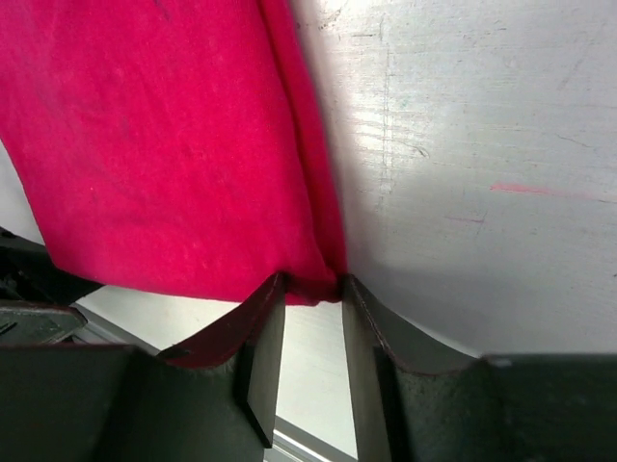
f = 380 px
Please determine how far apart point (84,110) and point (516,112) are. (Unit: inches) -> 7.0 inches
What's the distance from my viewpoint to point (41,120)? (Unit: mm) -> 202 millimetres
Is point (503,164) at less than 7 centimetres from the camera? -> No
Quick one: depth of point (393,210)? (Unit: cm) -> 12.7 centimetres
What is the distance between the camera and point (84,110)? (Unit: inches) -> 6.9 inches
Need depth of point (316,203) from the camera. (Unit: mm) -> 135 millimetres
